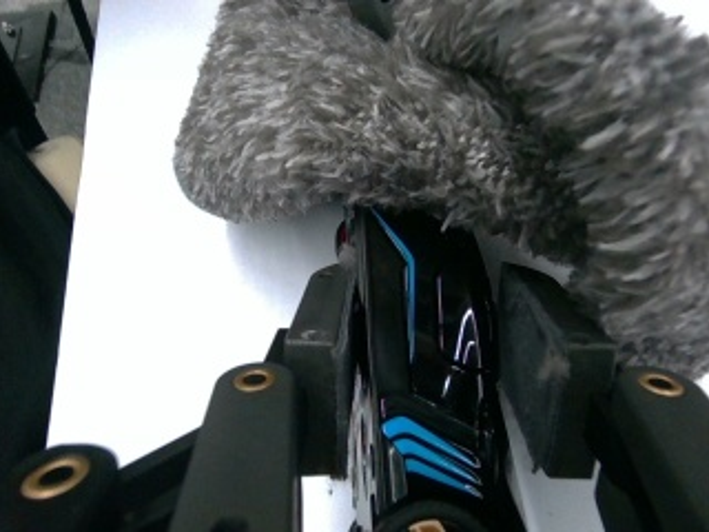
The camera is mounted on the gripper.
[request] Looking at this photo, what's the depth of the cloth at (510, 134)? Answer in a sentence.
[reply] Measured from the camera, the cloth at (510, 134) is 70 millimeters away.
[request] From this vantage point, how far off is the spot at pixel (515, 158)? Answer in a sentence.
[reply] The distance from the camera to the spot at pixel (515, 158) is 71 millimeters.
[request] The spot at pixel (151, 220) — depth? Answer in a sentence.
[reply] In camera coordinates, the spot at pixel (151, 220) has a depth of 178 millimeters.
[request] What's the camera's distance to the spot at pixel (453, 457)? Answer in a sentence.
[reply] From where the picture was taken, the spot at pixel (453, 457) is about 74 millimeters away.
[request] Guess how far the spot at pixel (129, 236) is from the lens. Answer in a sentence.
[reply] The distance from the camera to the spot at pixel (129, 236) is 175 millimeters.
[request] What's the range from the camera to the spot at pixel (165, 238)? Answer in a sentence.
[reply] The spot at pixel (165, 238) sits 174 millimeters from the camera.
